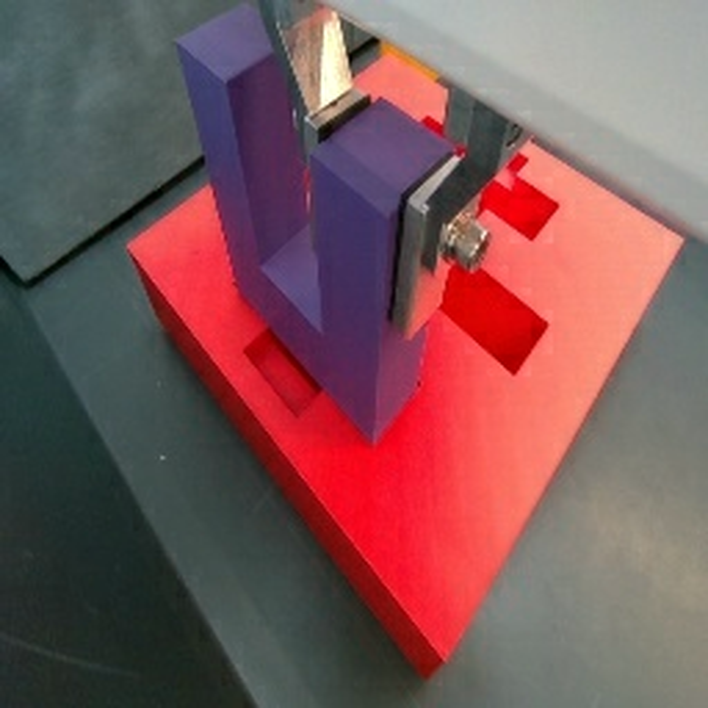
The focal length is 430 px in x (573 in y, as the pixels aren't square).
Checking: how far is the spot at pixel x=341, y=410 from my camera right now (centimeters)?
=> Around 20.0 centimeters.
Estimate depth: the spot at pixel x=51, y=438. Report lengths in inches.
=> Around 8.2 inches.
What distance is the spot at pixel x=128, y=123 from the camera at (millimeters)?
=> Around 334 millimeters.
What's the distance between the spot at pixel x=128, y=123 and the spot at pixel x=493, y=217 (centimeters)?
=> Around 27.8 centimeters.
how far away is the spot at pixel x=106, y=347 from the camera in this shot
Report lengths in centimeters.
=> Around 28.5 centimeters.
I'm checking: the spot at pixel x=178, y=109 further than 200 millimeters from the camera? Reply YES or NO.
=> YES.
